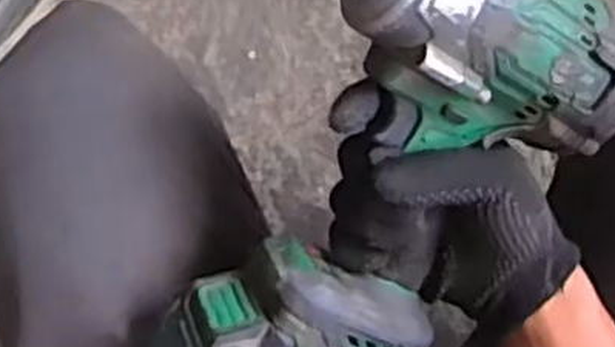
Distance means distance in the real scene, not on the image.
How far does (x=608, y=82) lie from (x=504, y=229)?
83 millimetres

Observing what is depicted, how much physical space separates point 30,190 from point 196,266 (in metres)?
0.10

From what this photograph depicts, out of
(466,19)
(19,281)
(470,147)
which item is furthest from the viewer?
(19,281)

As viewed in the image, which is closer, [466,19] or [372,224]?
[466,19]

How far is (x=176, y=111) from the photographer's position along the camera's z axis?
0.55 m

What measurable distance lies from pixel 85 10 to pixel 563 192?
0.30 metres

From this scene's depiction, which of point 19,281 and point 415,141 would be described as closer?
point 415,141

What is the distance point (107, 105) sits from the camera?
0.53m

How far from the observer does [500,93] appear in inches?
16.15

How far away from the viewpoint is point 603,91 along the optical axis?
416mm

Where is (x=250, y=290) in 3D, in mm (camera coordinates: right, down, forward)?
(-27, 57, 455)

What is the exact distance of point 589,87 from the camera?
41.5 centimetres

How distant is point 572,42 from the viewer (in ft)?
1.32

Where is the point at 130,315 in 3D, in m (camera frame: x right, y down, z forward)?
(-0.095, 0.076, 0.508)

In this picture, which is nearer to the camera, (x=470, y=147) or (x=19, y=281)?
(x=470, y=147)

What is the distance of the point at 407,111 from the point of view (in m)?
0.42

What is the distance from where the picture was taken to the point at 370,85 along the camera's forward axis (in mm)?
422

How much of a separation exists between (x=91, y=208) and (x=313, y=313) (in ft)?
0.51

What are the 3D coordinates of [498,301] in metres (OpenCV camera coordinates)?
(0.097, 0.065, 0.466)

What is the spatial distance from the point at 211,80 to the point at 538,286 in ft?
1.54

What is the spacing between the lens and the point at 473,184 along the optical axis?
0.42 meters

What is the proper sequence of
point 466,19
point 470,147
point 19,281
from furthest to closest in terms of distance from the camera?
point 19,281 → point 470,147 → point 466,19

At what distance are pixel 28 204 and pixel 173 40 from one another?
372mm
